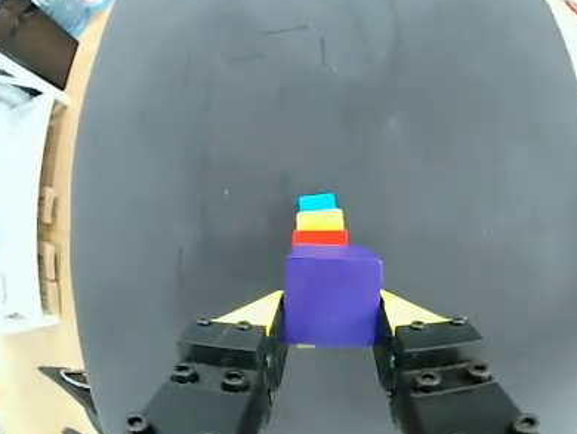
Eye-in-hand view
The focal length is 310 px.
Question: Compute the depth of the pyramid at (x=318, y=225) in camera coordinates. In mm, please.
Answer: ~181 millimetres

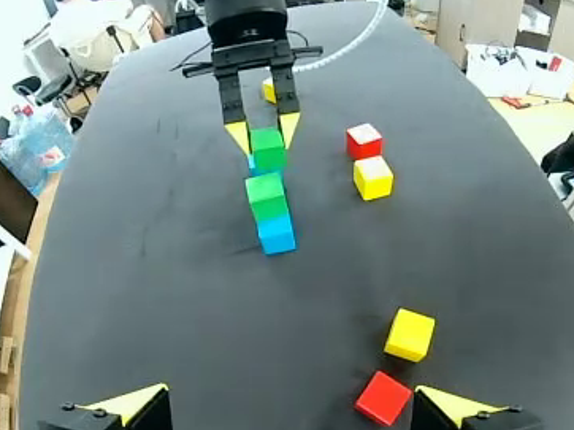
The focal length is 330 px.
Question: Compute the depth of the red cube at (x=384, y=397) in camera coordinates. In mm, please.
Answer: ~202 millimetres

